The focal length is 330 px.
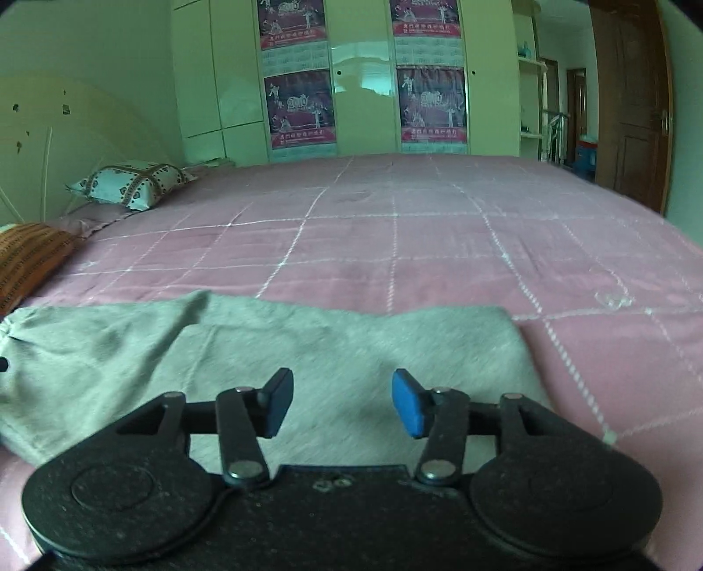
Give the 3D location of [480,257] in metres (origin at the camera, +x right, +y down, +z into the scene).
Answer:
(0.172, -0.054, 0.391)

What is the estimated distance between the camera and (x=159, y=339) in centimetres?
28.7

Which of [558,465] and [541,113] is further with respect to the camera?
[541,113]

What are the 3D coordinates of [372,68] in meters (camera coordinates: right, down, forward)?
(0.152, -1.280, 1.488)

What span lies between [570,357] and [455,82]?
72.42 inches

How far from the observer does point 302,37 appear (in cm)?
140.4

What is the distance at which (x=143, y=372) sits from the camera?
0.249 metres

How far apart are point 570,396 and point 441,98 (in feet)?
6.073

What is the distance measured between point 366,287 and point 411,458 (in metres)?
0.214

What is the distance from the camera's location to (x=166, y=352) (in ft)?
0.904

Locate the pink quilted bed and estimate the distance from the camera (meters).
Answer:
(394,247), 0.440 meters

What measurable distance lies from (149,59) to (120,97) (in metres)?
0.398

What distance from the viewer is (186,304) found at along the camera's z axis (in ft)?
1.104

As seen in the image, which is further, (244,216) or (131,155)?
(131,155)

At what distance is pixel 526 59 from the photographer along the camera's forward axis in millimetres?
1377

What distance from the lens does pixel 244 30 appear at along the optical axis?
1.377 m

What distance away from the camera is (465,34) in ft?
4.278
